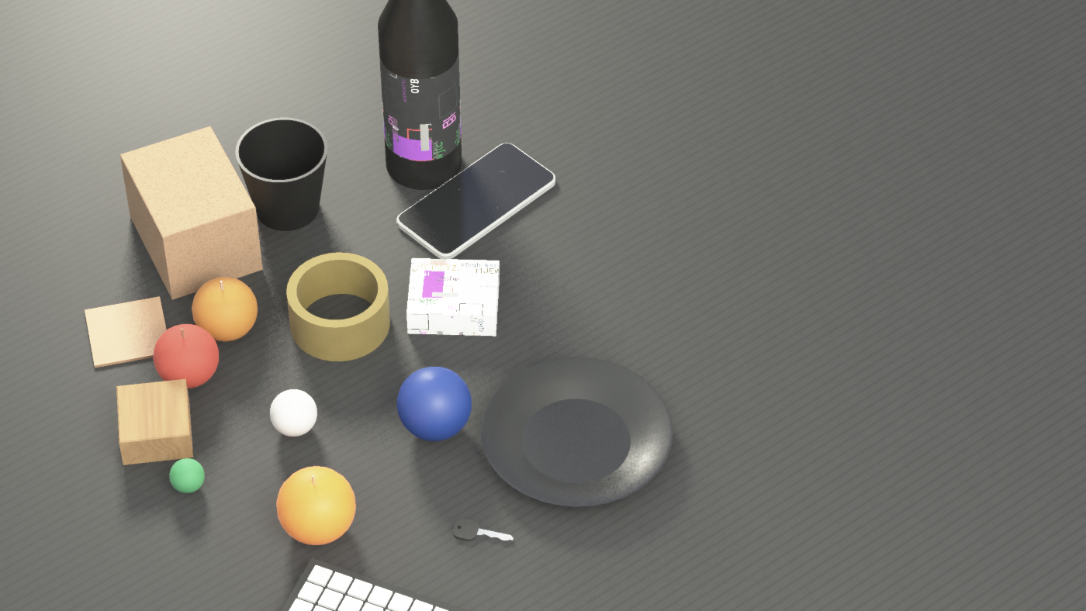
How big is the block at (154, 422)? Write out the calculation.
Actual span ≈ 7.3 cm
Edge pixels: (150, 383), (158, 461)
Apparent span = √((158 − 150)² + (461 − 383)²) = 78 px
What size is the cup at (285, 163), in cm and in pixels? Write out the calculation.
Actual span ≈ 10.8 cm
Edge pixels: (270, 120), (308, 224)
Apparent span = √((308 − 270)² + (224 − 120)²) = 111 px
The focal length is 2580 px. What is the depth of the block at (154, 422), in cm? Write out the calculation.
Depth = focal length × actual span ÷ apparent span = 2580 × 7.3 ÷ 78 = 241.5 cm
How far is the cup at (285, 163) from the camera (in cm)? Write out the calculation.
Depth = focal length × actual span ÷ apparent span = 2580 × 10.8 ÷ 111 = 251.0 cm
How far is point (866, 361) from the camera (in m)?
2.407
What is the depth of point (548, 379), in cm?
237.4
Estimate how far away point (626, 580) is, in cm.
223.9
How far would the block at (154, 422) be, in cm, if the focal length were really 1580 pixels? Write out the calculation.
Depth = focal length × actual span ÷ apparent span = 1580 × 7.3 ÷ 78 = 147.9 cm
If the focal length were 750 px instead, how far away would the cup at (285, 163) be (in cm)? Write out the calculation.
Depth = focal length × actual span ÷ apparent span = 750 × 10.8 ÷ 111 = 73.0 cm
